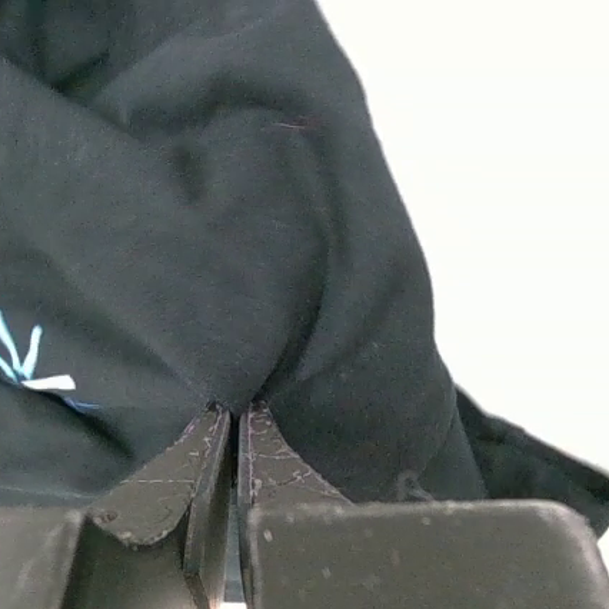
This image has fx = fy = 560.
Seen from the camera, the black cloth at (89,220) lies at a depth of 6 inches.
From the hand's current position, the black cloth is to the left.
